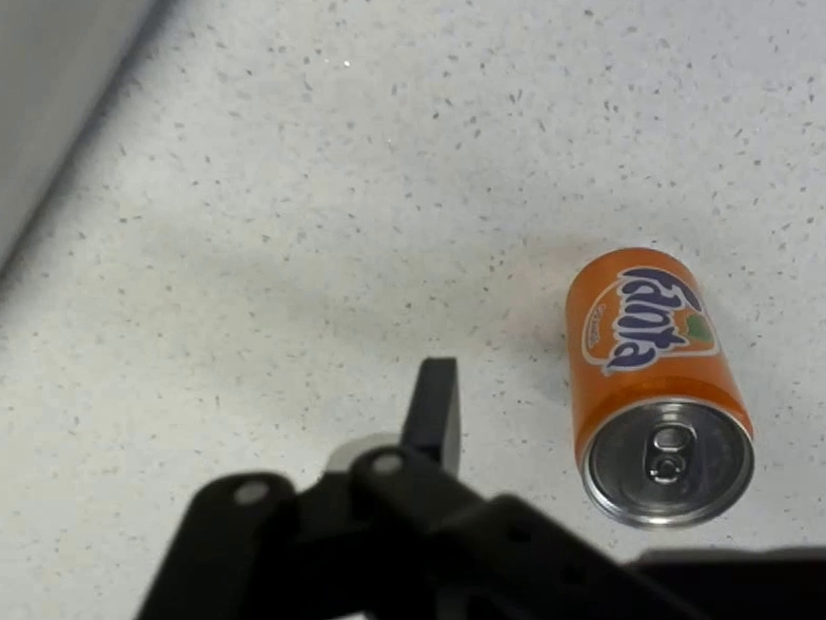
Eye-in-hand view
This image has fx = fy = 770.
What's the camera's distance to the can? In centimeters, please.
Approx. 23.2 centimeters
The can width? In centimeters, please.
Approx. 5.2 centimeters
